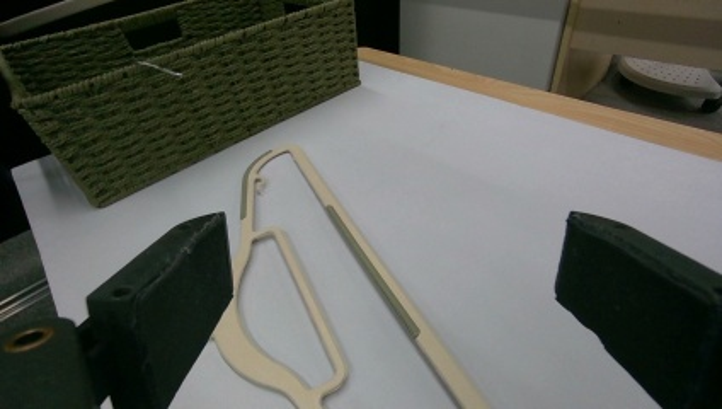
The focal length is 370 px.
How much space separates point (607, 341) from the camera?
0.081 metres

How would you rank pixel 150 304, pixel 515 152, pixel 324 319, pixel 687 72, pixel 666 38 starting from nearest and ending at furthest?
pixel 150 304
pixel 324 319
pixel 515 152
pixel 666 38
pixel 687 72

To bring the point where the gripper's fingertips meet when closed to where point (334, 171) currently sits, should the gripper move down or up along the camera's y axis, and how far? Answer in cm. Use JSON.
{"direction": "up", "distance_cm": 4.1}

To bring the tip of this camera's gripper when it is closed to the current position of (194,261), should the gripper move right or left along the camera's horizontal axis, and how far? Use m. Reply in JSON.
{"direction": "left", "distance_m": 0.043}

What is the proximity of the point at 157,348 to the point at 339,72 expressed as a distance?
19.52 inches

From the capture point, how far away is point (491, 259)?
0.280 m

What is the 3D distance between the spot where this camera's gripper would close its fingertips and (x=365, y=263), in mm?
179

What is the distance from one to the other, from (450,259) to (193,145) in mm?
311

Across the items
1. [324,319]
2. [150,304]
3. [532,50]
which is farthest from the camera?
[532,50]

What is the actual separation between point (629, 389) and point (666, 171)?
0.225 m

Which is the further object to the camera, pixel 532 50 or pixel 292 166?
pixel 532 50

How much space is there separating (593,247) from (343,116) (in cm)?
42.3

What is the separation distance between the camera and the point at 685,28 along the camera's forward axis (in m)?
1.080

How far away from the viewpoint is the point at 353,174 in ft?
1.251

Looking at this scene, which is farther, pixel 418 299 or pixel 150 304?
pixel 418 299

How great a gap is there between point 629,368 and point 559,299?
0.072 feet

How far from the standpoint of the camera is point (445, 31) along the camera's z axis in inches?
62.61

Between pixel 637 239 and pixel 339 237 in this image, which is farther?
pixel 339 237

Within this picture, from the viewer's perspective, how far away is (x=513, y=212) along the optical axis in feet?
1.033

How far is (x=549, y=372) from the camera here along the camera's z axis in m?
0.213

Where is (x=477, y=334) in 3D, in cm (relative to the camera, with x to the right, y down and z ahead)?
(7.5, 8.3, 23.5)

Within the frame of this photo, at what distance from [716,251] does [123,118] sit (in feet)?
1.676

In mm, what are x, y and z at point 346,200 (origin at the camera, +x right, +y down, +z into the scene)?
(-13, -4, 352)

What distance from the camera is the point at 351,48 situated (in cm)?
51.1

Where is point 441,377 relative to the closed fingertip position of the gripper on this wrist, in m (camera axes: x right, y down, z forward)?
(0.039, 0.095, 0.103)

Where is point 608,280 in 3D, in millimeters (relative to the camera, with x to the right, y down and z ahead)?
(54, 16, 79)

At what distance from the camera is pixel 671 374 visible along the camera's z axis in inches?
2.63
